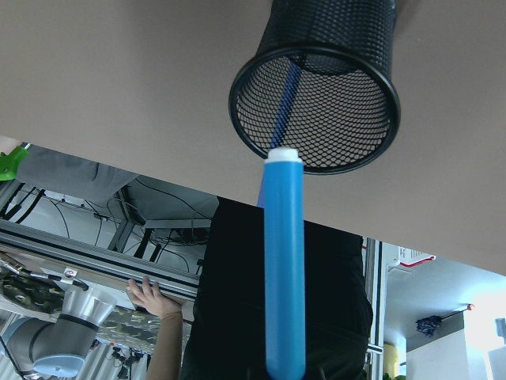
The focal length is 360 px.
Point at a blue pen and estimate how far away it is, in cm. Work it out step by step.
Location: (285, 268)
Edges: (265, 263), (304, 263)
Span in pixels = 304 - 265 = 39 px
Real span ≈ 1.3 cm
Depth = focal length * real span / span in pixels = 360 * 1.3 / 39 = 12.0 cm
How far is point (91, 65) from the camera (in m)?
0.34
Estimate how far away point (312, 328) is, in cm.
74.9
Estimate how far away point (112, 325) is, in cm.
141.8
